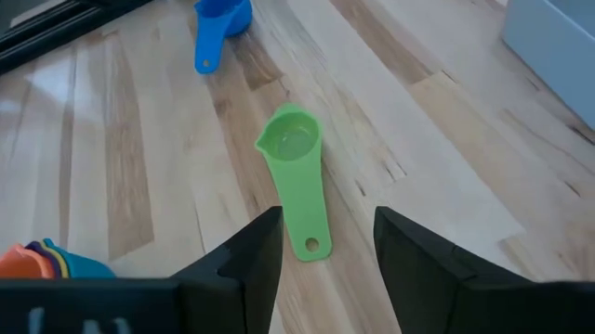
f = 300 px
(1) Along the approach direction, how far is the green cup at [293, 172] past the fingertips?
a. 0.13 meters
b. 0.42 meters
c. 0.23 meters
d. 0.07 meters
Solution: a. 0.13 meters
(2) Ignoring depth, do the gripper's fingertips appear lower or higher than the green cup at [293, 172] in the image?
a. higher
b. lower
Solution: b. lower
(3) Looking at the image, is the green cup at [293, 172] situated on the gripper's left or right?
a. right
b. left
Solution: b. left
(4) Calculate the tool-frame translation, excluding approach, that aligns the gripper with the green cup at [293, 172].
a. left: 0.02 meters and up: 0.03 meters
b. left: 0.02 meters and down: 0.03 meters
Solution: b. left: 0.02 meters and down: 0.03 meters
